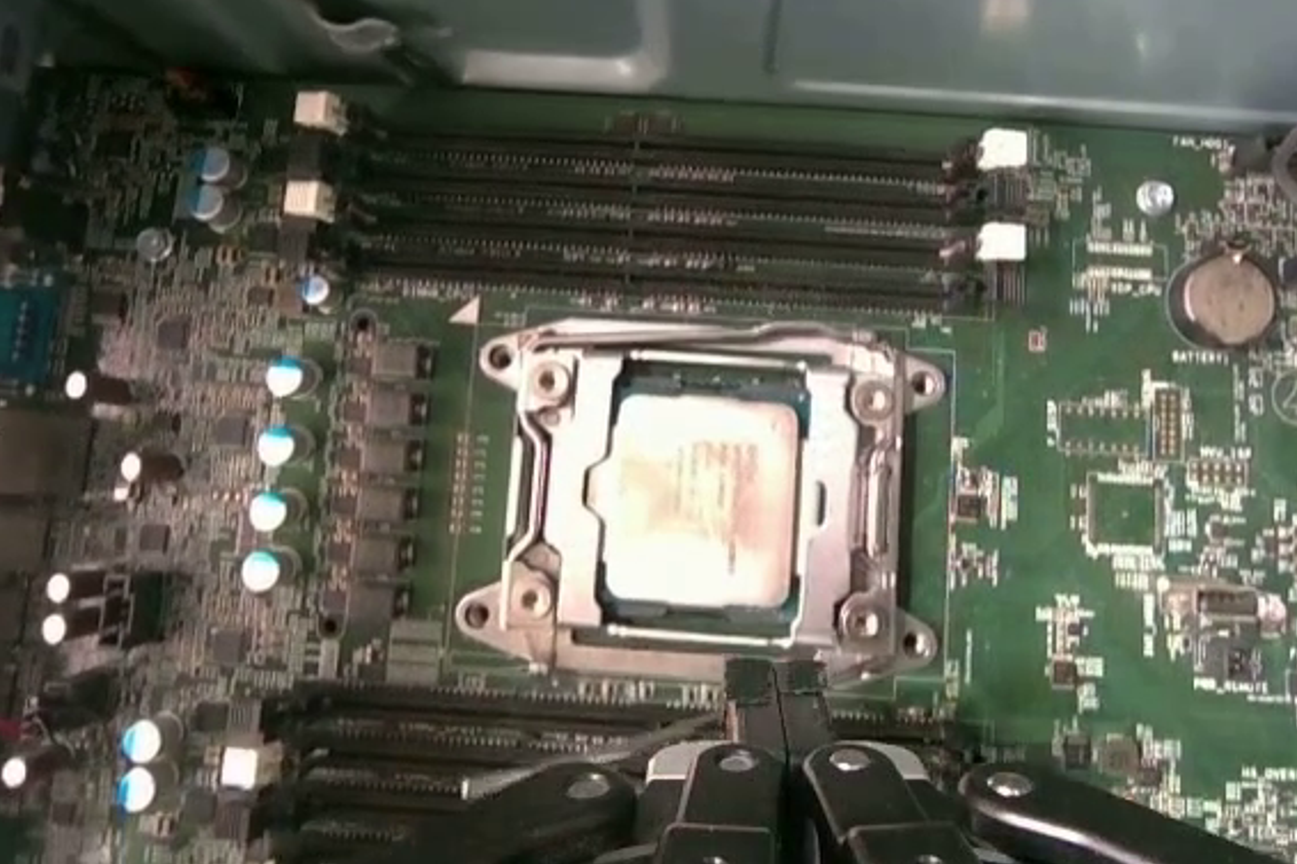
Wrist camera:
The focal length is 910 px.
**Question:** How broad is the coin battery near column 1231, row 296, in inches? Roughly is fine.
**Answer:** Something like 1 inch.

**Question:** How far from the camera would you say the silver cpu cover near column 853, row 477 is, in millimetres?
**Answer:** The camera is 193 millimetres from the silver cpu cover near column 853, row 477.

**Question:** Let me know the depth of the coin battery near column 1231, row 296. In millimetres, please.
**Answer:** Close to 199 millimetres.

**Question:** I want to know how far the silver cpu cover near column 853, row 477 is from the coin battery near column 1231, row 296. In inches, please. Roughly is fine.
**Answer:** 4 inches

